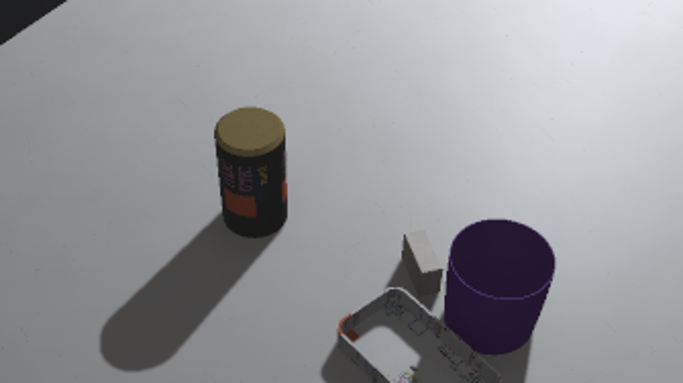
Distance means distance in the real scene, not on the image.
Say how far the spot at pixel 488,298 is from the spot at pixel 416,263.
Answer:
~10.8 centimeters
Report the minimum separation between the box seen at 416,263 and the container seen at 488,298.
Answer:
~0.9 centimeters
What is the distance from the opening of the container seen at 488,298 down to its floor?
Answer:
~8.6 centimeters
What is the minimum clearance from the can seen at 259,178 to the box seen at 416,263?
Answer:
~12.3 centimeters
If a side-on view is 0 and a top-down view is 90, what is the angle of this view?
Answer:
~46°
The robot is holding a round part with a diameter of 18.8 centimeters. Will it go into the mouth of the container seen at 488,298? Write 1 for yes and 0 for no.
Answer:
0
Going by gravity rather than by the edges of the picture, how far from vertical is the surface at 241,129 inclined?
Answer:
~90°
